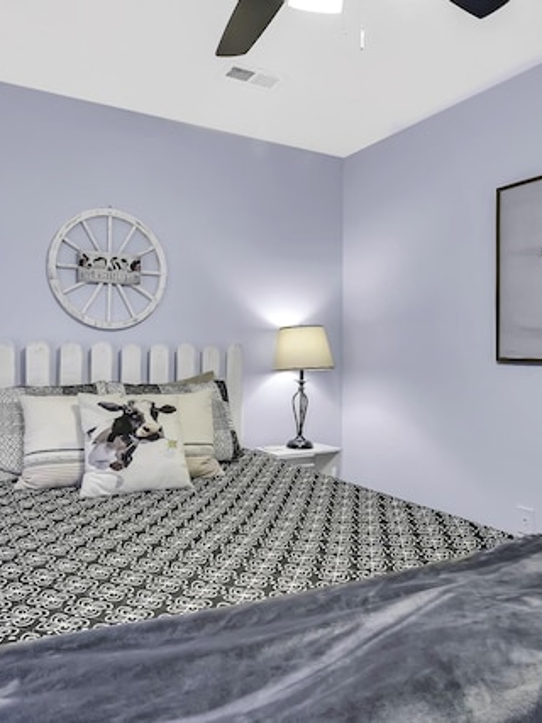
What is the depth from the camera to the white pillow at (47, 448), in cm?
211.1
